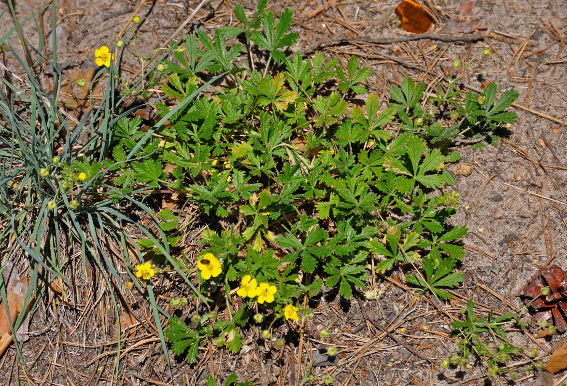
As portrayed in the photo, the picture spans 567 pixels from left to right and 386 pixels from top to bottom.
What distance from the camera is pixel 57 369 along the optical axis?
2367 mm

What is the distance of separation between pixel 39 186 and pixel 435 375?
2.83m

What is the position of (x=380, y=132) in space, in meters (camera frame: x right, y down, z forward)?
(0.70, -0.43, 2.57)

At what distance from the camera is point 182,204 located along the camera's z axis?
263cm

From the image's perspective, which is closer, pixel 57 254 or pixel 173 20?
pixel 57 254

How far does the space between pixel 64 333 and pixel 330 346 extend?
1.79 m

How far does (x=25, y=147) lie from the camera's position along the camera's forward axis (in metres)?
2.28

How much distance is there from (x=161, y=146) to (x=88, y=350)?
1474 mm

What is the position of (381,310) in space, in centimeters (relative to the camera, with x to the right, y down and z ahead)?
(68, 81, 250)

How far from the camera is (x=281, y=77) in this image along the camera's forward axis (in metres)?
2.50

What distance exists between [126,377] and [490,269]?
2613 mm

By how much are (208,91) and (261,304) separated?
1.67 meters

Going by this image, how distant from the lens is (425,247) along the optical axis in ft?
8.11

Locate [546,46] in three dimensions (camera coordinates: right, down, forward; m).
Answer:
(2.18, -1.22, 2.97)

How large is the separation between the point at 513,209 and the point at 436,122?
2.85 feet

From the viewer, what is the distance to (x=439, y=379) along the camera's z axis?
2354 millimetres

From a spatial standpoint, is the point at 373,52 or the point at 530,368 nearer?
the point at 530,368

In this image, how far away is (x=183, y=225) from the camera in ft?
8.18

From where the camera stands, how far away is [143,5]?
301 cm

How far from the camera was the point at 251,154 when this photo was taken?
2.41 m

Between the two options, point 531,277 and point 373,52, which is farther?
point 373,52
